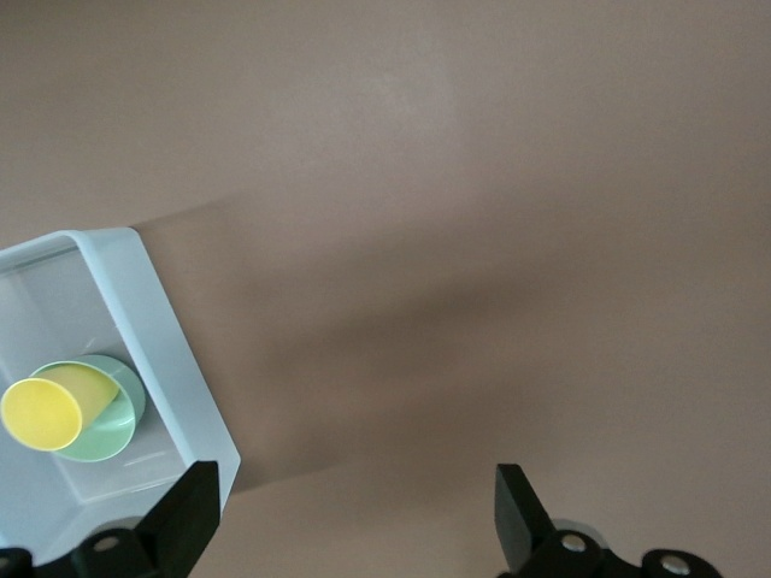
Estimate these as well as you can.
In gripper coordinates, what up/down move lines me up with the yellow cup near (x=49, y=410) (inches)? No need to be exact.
Down by 3 in.
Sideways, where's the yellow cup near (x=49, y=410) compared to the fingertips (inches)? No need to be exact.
Left by 13 in.
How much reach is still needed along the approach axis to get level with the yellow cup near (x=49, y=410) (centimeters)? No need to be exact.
Around 28 cm.
